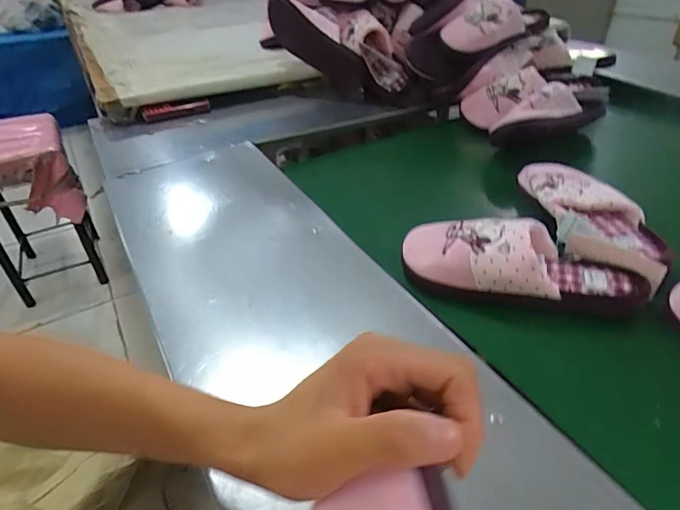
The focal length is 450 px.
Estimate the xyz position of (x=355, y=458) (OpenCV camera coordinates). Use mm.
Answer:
(6, 84, 186)

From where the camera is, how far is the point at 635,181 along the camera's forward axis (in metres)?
1.012

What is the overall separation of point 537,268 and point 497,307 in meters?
0.061

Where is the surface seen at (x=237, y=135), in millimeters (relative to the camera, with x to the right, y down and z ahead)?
(-181, -213, 810)

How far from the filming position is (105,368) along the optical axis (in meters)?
0.304

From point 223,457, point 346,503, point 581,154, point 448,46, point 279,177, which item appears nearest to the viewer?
point 346,503

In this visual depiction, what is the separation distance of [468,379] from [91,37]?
1418 millimetres

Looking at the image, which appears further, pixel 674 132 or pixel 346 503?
pixel 674 132

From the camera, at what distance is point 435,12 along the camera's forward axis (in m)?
0.894

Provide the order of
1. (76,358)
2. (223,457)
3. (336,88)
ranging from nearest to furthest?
1. (223,457)
2. (76,358)
3. (336,88)

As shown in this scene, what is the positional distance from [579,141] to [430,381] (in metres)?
0.699

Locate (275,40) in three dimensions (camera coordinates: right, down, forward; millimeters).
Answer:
(-151, -507, 1072)

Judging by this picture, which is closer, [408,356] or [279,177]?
[408,356]

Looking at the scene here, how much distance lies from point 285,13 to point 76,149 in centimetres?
179.9

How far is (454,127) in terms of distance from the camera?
0.884 metres

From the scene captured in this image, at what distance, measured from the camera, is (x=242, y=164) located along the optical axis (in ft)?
2.451

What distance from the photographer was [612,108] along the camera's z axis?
2.851 ft

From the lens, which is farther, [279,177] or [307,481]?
[279,177]

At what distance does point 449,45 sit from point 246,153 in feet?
1.477

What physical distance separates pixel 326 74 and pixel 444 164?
32.1 centimetres

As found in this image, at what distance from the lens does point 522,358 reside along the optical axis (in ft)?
1.547

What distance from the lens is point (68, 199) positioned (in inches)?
54.10

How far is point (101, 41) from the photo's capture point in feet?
3.995
